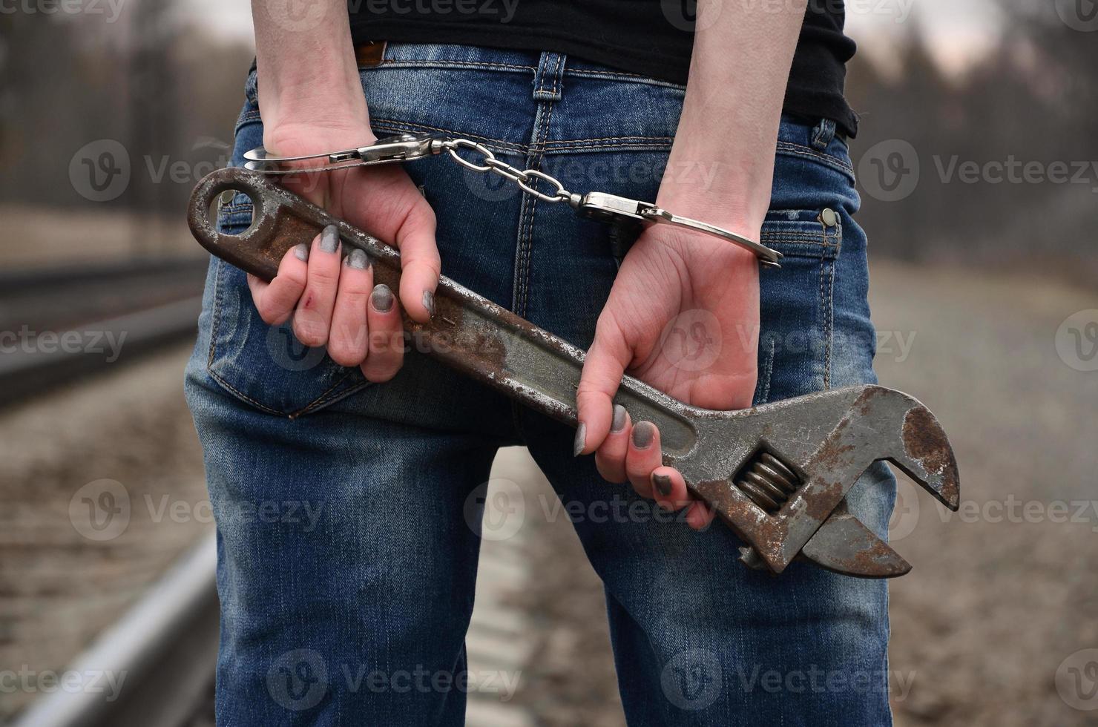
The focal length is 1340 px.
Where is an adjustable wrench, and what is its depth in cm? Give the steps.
Pixel: (709, 448)
Edges: (194, 207), (951, 509)
Size in pixels = √((951 - 194)² + (509 - 207)²) = 815 px
Physical size ≈ 38.2 cm
Depth = focal length × physical size / size in pixels = 1340 × 38.2 / 815 = 62.8 cm
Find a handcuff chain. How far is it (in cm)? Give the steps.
Pixel: (505, 169)
Edges: (441, 142), (571, 198)
Size in pixels = √((571 - 441)² + (198 - 142)²) = 142 px
Physical size ≈ 6.5 cm
Depth = focal length × physical size / size in pixels = 1340 × 6.5 / 142 = 61.3 cm
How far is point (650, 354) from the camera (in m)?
0.646
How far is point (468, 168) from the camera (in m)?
0.622
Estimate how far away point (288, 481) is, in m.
0.635
